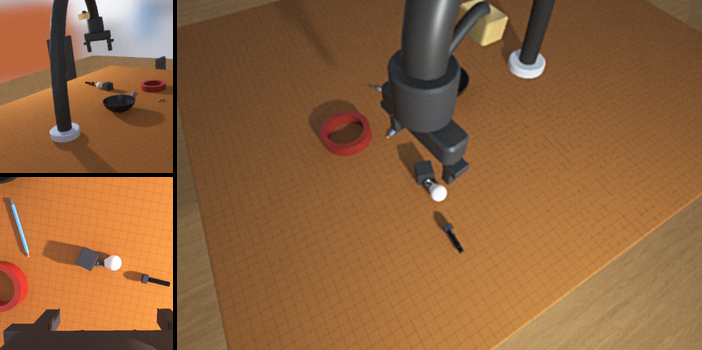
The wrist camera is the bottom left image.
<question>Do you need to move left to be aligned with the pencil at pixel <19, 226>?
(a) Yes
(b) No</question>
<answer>a</answer>
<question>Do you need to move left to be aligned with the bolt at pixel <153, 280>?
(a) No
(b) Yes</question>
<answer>a</answer>
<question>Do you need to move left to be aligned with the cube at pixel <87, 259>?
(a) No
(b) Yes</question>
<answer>b</answer>
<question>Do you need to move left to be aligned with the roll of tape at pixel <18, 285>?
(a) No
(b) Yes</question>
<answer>b</answer>
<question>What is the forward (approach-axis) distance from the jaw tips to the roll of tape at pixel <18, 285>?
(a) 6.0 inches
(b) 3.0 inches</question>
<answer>a</answer>
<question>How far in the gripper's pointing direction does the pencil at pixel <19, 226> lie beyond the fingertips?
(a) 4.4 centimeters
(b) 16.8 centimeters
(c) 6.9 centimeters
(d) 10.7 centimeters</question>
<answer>b</answer>
